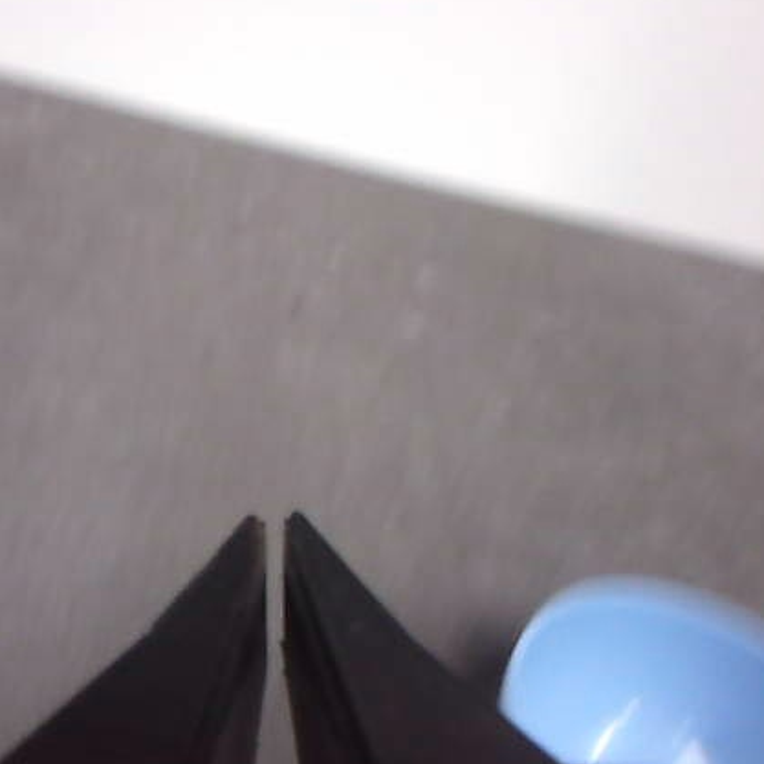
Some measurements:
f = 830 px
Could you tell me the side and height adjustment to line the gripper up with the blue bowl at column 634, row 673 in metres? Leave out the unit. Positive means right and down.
[0.122, 0.137]
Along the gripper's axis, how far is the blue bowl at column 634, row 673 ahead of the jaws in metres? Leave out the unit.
0.124
